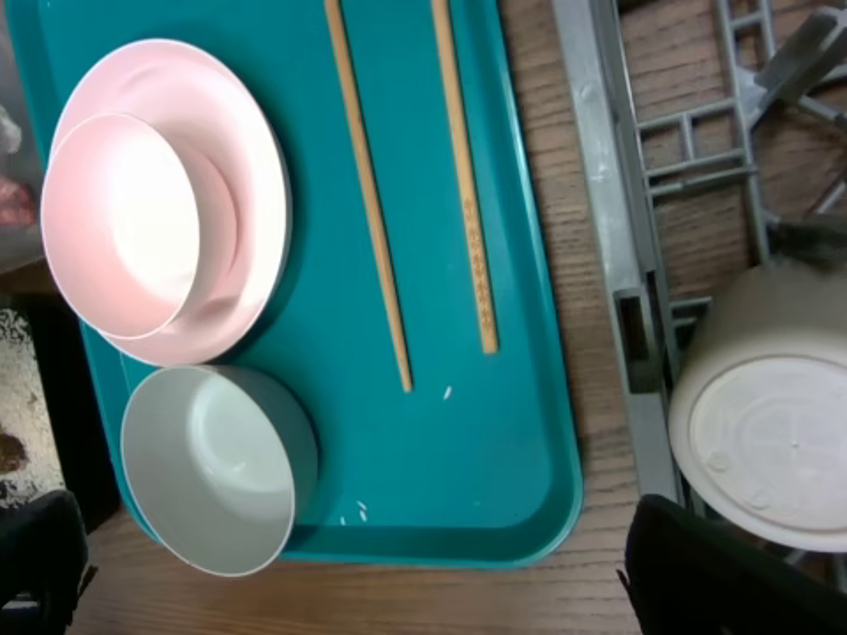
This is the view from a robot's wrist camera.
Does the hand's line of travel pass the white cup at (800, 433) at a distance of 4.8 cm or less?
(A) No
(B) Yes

(A) No

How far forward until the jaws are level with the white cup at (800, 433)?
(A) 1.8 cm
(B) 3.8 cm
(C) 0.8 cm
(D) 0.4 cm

(B) 3.8 cm

